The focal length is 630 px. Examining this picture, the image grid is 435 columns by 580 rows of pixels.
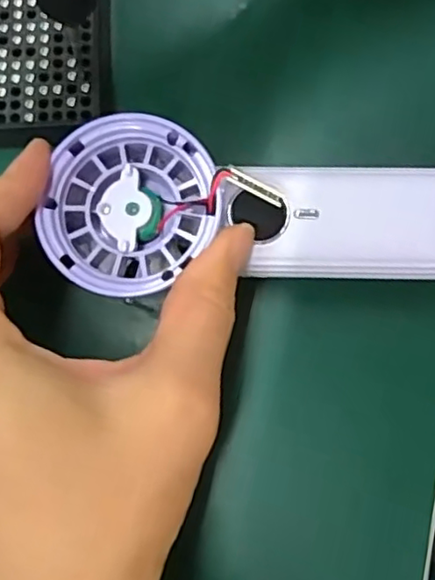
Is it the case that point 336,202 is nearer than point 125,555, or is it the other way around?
point 125,555

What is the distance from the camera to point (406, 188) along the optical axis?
225mm

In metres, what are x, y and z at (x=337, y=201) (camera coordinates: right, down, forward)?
(0.043, -0.033, 0.224)

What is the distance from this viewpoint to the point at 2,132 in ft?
0.861

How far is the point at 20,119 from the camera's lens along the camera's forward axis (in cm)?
25.8

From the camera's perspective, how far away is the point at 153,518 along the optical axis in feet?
0.573

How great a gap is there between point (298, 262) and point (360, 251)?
2.2 centimetres

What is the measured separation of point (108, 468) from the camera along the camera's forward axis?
17.0 cm

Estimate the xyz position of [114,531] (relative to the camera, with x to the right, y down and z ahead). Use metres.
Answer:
(-0.027, 0.060, 0.171)

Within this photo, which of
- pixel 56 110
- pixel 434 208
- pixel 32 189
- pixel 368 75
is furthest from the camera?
pixel 368 75

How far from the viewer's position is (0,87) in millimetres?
259

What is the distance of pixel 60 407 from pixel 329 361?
13.3cm

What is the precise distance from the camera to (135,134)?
21.7cm

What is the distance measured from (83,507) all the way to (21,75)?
0.179m

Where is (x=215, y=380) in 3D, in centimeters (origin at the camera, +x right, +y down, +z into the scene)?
(-0.1, 2.4, 18.3)

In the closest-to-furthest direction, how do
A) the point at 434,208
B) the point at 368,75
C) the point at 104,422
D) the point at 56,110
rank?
the point at 104,422
the point at 434,208
the point at 56,110
the point at 368,75

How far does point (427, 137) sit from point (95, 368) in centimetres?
23.7

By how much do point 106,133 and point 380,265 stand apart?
0.354 feet

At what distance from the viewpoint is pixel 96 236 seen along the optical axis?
0.219 metres

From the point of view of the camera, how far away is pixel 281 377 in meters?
0.267

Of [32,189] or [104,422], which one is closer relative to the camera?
[104,422]

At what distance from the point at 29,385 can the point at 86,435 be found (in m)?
0.020

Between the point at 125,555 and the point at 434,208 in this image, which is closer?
the point at 125,555
